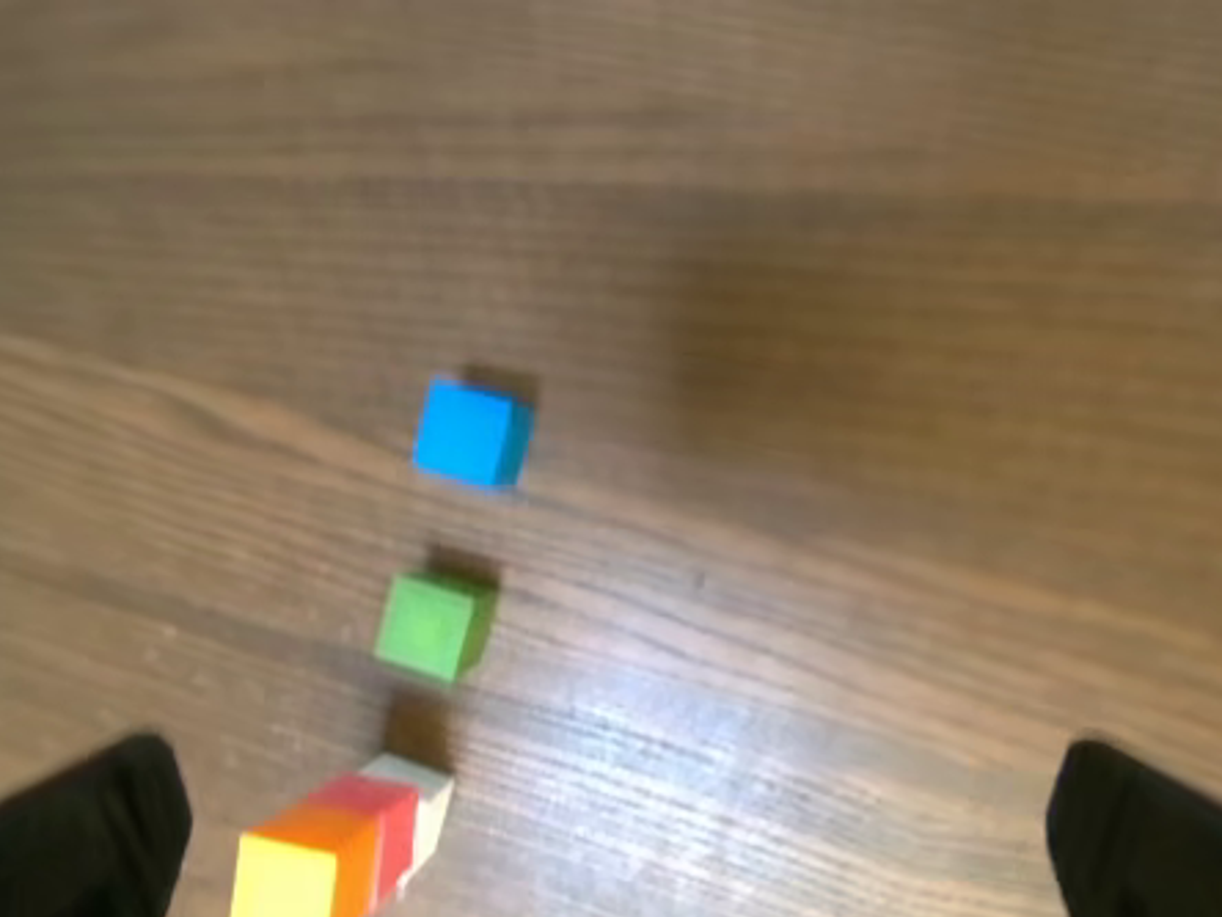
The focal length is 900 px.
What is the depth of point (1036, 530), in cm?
27.2
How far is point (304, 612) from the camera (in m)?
0.31
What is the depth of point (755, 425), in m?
0.29
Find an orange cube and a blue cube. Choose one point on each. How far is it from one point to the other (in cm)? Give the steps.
Orange cube: pixel (290, 888), depth ≈ 22.4 cm
Blue cube: pixel (472, 433), depth ≈ 27.9 cm
Offset across the image ≈ 12.4 cm
Depth offset = 27.9 - 22.4 = 5.5 cm
Straight-line distance = √(offset across the image² + depth offset²) = √(12.4² + 5.5²) = 13.6 cm
